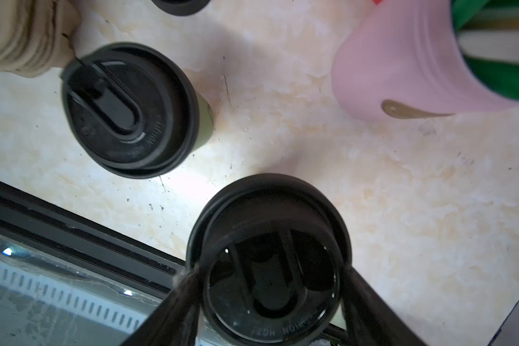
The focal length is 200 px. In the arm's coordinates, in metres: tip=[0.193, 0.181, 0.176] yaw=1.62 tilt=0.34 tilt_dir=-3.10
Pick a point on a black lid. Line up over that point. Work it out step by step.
Black lid: pixel (131, 103)
Going straight down, the gripper lands at: (268, 188)
Gap right in the image ≈ -0.090 m
Gap up in the image ≈ 0.083 m
Image right, in the arm's axes = (cos(yaw), sin(yaw)) = (cos(1.62), sin(1.62)) = (-0.049, 0.999)
Image up, in the arm's axes = (-sin(yaw), cos(yaw)) = (-0.999, -0.049)
Move = gap right × image right + gap up × image up = -0.090 × (-0.049, 0.999) + 0.083 × (-0.999, -0.049) = (-0.079, -0.094) m
Goal = tip + move = (0.193, 0.181) + (-0.079, -0.094) = (0.114, 0.087) m
Length of the move = √((-0.079)² + (-0.094)²) = 0.123 m
Lined up to begin with (within 0.02 m)? 0.123 ≥ 0.02, so no
